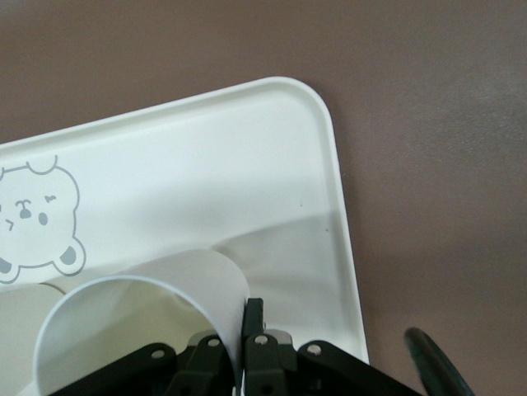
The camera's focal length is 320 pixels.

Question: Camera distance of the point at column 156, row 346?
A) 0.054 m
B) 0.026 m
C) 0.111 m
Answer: C

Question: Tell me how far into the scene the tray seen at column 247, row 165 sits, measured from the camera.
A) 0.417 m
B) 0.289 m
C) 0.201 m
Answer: C

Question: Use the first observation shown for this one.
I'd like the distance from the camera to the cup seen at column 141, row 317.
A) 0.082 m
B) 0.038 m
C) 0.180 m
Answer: C

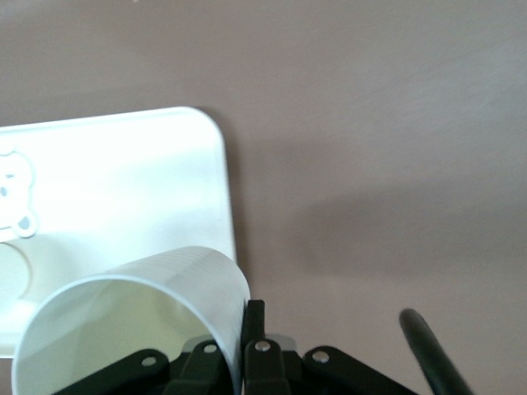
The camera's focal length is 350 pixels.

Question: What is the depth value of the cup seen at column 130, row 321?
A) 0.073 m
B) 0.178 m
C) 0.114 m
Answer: B

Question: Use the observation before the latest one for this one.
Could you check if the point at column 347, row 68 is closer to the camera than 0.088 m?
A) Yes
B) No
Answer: B

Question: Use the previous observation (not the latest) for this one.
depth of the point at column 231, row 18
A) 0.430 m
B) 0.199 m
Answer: B

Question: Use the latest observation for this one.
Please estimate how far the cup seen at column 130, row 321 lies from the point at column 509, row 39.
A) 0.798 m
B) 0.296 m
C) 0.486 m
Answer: B

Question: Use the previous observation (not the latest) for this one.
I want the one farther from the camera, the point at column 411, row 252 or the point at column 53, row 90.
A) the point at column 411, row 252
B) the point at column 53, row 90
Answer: B

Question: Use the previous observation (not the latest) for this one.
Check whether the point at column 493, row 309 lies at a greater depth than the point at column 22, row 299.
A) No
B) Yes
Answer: A

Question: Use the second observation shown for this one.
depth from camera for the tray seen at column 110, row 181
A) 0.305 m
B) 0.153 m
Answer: A

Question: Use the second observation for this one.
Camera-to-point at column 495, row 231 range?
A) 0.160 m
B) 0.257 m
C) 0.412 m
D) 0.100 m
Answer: B

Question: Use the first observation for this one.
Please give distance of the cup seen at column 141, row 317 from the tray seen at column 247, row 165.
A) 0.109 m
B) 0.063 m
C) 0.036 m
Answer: A

